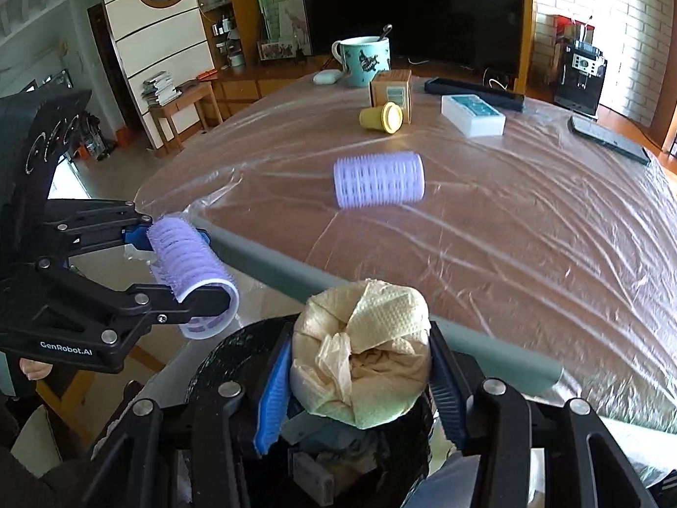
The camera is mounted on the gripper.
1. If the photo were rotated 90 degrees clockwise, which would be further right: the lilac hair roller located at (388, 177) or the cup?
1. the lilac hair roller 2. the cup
2. the cup
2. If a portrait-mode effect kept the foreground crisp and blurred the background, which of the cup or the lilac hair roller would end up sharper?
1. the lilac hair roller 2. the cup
1. the lilac hair roller
